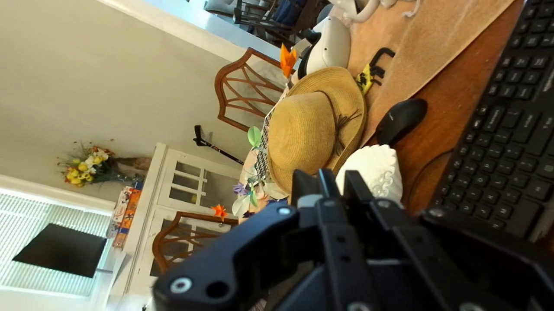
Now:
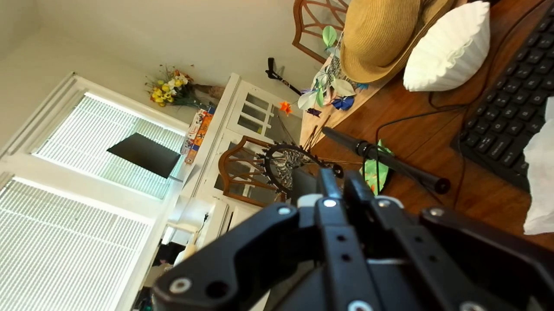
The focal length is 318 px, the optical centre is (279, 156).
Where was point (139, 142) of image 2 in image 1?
[54, 235]
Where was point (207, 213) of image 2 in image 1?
[144, 306]
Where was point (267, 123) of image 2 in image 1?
[201, 190]
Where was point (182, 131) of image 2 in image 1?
[107, 210]
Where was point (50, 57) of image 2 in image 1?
out of view
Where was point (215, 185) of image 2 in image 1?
[151, 273]
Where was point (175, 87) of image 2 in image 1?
[93, 165]
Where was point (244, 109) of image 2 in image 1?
[175, 180]
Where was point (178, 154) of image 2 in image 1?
[104, 239]
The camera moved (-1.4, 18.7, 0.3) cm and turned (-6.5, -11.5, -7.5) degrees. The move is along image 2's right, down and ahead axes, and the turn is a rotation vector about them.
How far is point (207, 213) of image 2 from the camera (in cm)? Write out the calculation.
Match in image 1: (144, 306)
Lens distortion: small
With the camera's turn undone = (144, 306) rotated by (6.5, 11.5, 7.5) degrees = (204, 243)
Shift in y = 243 − 213 = 30 px
Pixels from centre = 243 − 156 = 87 px
Depth = (focal length × move down − pixels from centre × move ahead) ÷ shift = (318 × 18.7 − 87 × 0.3) ÷ 30 = (5946.6 − 26.1) ÷ 30 = 5920.5 ÷ 30 = 197.3 cm
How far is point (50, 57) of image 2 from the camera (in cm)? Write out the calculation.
Match in image 1: out of view, so can't triangulate
Depth ≈ 229.5 cm
